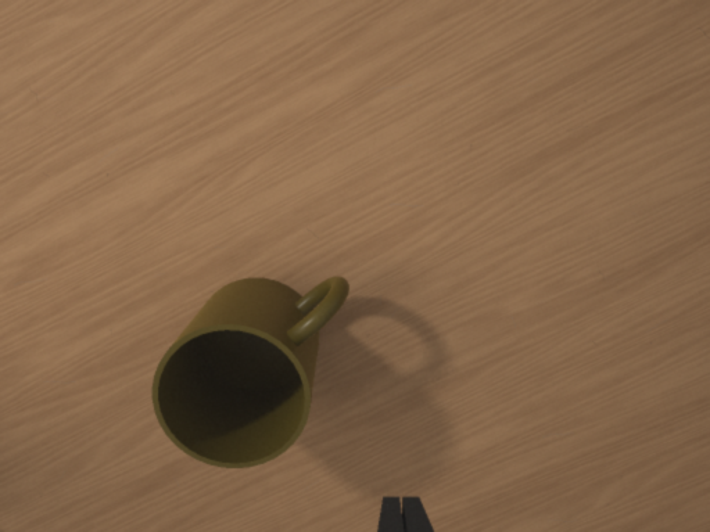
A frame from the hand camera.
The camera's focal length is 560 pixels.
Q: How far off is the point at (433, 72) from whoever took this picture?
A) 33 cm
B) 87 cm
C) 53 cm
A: A
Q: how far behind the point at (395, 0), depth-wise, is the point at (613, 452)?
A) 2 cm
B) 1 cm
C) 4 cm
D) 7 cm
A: D
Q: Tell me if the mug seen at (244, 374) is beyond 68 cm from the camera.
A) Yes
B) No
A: B
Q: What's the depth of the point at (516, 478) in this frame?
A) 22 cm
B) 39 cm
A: B
